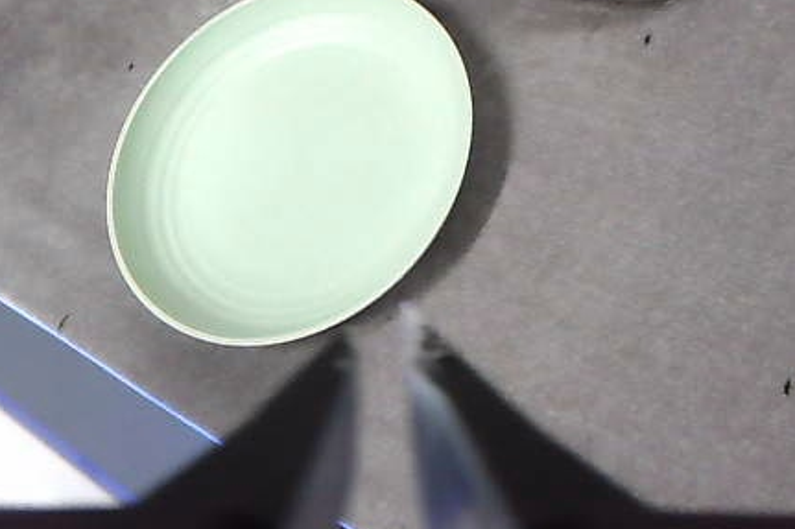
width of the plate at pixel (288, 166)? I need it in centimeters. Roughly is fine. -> 20 cm
